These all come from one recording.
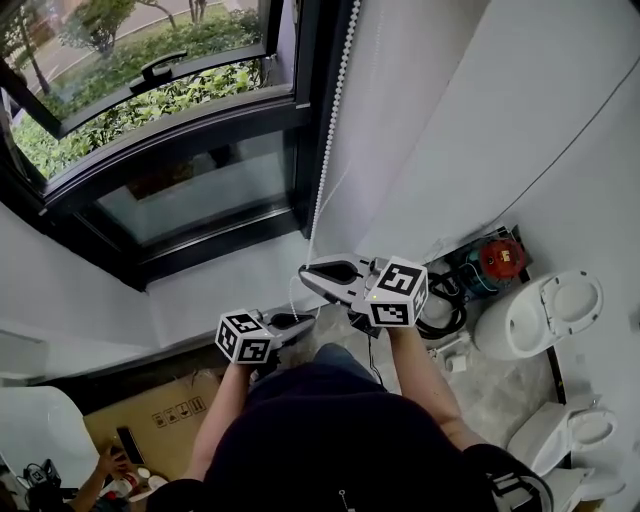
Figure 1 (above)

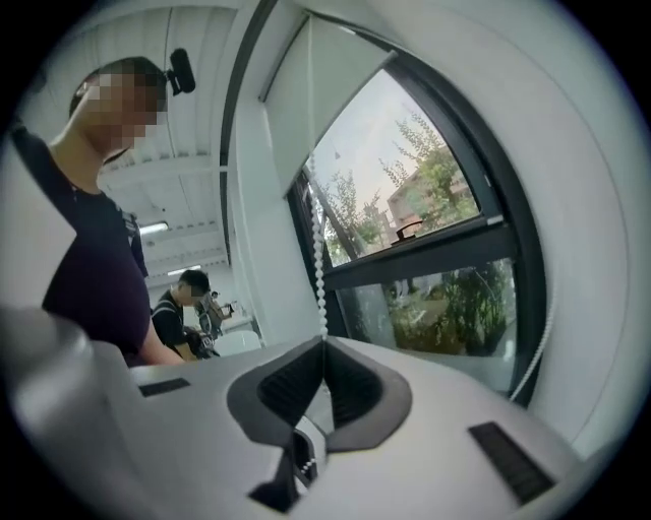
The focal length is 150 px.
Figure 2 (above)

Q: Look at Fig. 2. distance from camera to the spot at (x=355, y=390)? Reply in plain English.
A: 0.07 m, roughly.
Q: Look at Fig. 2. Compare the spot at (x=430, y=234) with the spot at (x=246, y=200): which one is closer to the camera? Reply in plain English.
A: The spot at (x=430, y=234), I think.
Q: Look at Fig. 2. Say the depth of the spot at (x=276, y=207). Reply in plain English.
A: I'd say 0.74 m.
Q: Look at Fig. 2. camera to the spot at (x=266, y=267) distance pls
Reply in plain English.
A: Estimated at 0.66 m.
